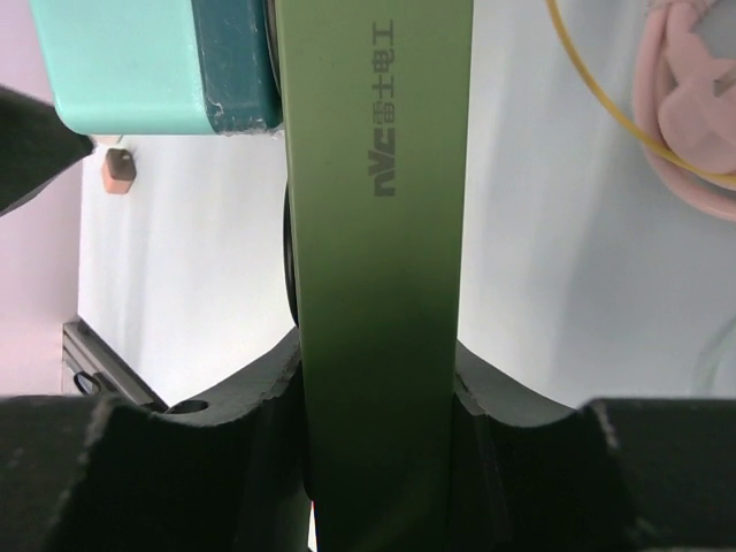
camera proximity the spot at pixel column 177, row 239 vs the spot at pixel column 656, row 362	the spot at pixel column 656, row 362
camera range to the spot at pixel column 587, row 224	0.229 meters
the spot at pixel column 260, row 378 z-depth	0.096 meters
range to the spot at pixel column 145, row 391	0.545 meters
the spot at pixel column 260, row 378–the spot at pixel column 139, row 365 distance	0.560 meters
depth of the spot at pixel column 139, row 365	0.573 meters
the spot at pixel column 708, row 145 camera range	0.182 meters
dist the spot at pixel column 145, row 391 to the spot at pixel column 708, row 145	0.578 meters
